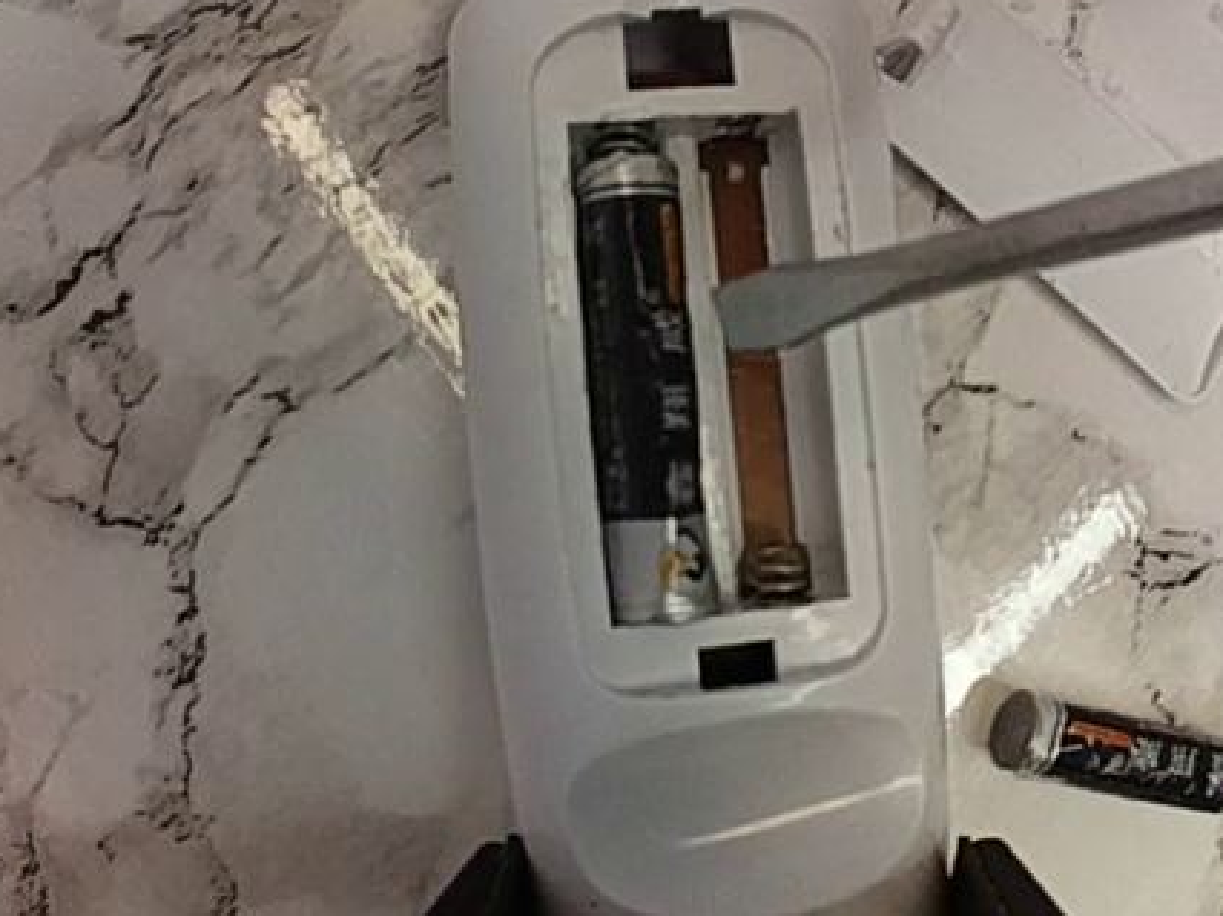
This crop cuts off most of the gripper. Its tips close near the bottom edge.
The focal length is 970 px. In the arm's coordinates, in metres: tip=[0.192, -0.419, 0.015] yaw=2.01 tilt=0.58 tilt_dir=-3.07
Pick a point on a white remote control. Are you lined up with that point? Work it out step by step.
White remote control: pixel (724, 802)
Where the gripper would land: (742, 892)
Gap right in the picture: about -0.005 m
Gap up in the picture: about 0.016 m
Picture right, in the arm's axes = (cos(yaw), sin(yaw)) = (cos(2.01), sin(2.01)) = (-0.425, 0.905)
Picture up, in the arm's axes = (-sin(yaw), cos(yaw)) = (-0.905, -0.425)
Move = gap right * picture right + gap up * picture up = -0.005 * (-0.425, 0.905) + 0.016 * (-0.905, -0.425) = (-0.012, -0.011) m
Target = tip + move = (0.192, -0.419) + (-0.012, -0.011) = (0.180, -0.430) m
Length of the move = sqrt((-0.012)^2 + (-0.011)^2) = 0.016 m
Lined up (within 0.02 m)? 0.016 < 0.02, so yes
